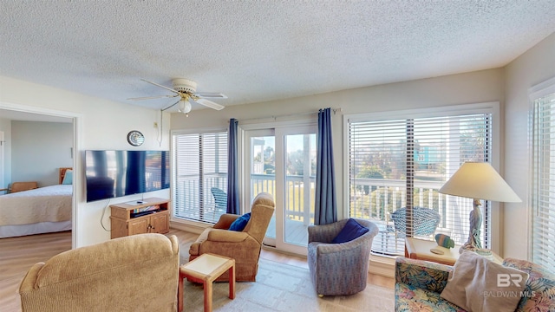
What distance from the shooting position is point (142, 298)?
1321 millimetres

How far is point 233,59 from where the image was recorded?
2.00m

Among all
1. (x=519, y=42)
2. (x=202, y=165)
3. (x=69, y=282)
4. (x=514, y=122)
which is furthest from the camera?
(x=202, y=165)

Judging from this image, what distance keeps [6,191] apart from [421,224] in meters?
8.58

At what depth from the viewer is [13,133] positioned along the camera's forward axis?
5.26 meters

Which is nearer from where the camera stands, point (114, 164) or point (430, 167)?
point (430, 167)

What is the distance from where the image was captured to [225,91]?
2.96m

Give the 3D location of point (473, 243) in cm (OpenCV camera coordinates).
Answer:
(167, 75, 180)

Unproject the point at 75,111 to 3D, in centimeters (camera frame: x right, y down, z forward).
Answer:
(-294, -65, 306)

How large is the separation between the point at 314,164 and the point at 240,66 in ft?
5.77

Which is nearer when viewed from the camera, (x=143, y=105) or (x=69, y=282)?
(x=69, y=282)

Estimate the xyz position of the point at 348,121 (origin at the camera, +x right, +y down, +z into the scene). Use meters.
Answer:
(0.97, -0.47, 2.88)

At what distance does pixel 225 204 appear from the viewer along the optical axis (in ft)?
12.7

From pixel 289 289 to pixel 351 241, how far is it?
901 millimetres

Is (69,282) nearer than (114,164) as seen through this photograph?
Yes

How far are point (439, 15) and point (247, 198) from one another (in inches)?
128

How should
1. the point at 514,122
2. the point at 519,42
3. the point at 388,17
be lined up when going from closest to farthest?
the point at 388,17, the point at 519,42, the point at 514,122

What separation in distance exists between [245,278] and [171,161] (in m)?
2.97

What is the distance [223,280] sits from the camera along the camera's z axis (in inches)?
96.5

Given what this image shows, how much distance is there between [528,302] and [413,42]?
6.18ft

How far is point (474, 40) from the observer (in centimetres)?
168

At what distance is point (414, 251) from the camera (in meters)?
1.95

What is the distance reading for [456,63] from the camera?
6.88 feet
